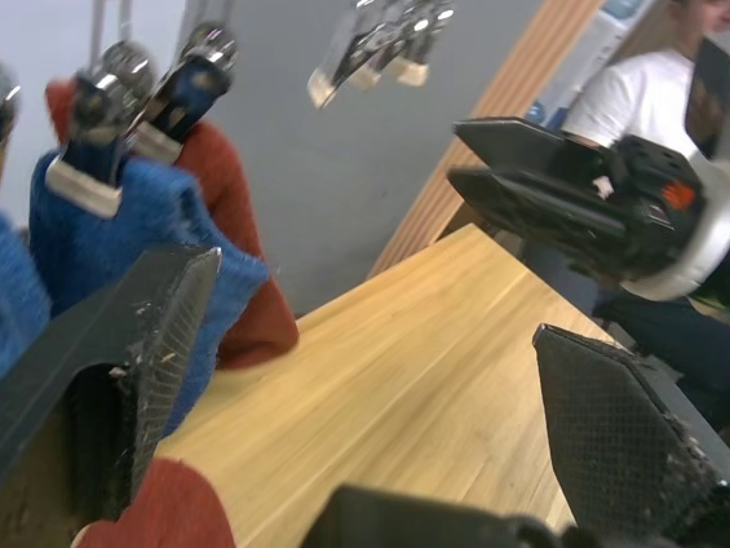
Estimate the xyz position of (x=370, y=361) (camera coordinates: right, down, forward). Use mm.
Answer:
(4, 70, 407)

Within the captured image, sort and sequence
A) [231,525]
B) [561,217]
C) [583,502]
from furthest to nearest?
[231,525] > [561,217] > [583,502]

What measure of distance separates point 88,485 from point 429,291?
1.450 ft

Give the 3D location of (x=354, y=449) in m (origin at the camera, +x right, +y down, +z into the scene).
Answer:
(-0.007, 0.118, 0.342)

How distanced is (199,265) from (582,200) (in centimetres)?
15.4

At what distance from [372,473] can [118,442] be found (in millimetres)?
291

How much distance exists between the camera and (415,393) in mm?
391

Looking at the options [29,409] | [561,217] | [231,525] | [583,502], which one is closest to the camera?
[29,409]

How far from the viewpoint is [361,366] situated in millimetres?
401

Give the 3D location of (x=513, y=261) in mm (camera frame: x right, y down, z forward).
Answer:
(163, -13, 564)

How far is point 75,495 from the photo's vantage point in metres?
0.063

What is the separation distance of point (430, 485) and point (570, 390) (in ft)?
0.884

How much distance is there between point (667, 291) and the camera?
0.689 ft

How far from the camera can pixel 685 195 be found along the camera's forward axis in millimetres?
199

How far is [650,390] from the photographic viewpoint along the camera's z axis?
74 mm

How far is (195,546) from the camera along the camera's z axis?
0.262m

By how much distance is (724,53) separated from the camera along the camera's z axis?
17.8 centimetres

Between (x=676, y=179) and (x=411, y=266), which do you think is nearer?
(x=676, y=179)

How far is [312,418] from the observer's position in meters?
0.353

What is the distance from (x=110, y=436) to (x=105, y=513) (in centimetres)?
1.3

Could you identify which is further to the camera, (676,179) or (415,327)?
(415,327)

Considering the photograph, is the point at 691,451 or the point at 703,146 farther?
the point at 703,146

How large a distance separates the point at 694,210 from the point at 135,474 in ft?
0.697
